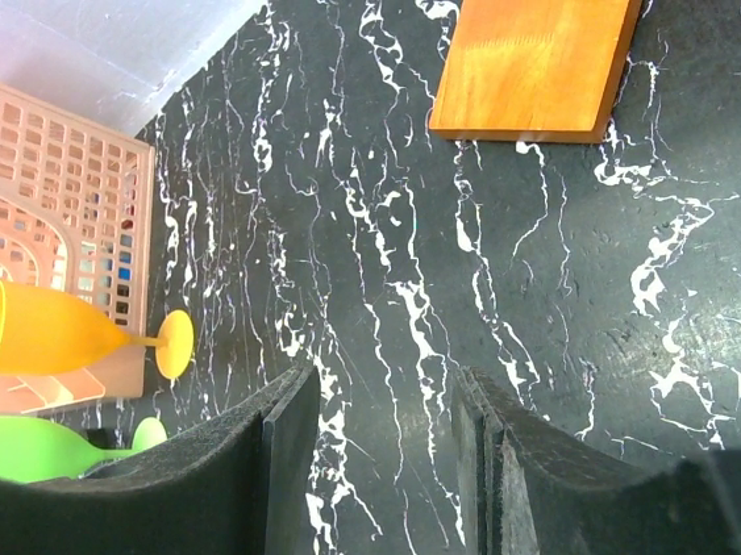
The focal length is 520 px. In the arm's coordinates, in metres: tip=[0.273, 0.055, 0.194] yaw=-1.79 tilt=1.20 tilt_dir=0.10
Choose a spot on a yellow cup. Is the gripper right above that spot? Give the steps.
Yellow cup: at (44, 332)
Where the gripper would land: (591, 399)
Gap right in the image ≈ -0.405 m
Gap up in the image ≈ 0.065 m
Image right, in the arm's axes = (cos(yaw), sin(yaw)) = (cos(-1.79), sin(-1.79)) = (-0.217, -0.976)
Image up, in the arm's axes = (-sin(yaw), cos(yaw)) = (0.976, -0.217)
Move = gap right × image right + gap up × image up = -0.405 × (-0.217, -0.976) + 0.065 × (0.976, -0.217) = (0.151, 0.381) m
New position = tip + move = (0.273, 0.055) + (0.151, 0.381) = (0.424, 0.436) m
Distance to move = √(0.151² + 0.381²) = 0.410 m
Lined up (within 0.02 m)? 0.410 ≥ 0.02, so no
